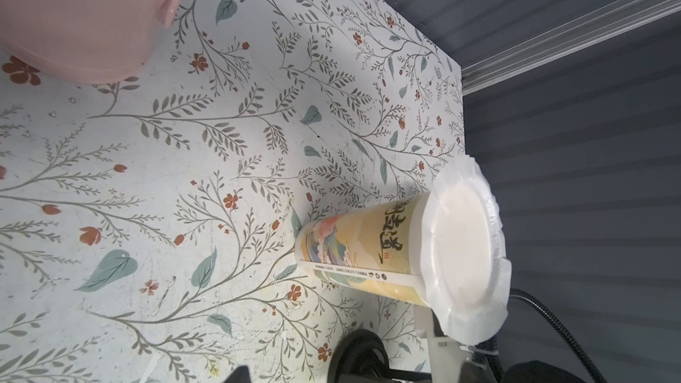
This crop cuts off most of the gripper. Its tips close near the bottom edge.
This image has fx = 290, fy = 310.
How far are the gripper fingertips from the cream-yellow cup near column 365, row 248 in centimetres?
12.1 cm.
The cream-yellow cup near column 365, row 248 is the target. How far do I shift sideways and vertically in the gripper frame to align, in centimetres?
1.0 cm to the right, 2.8 cm down.
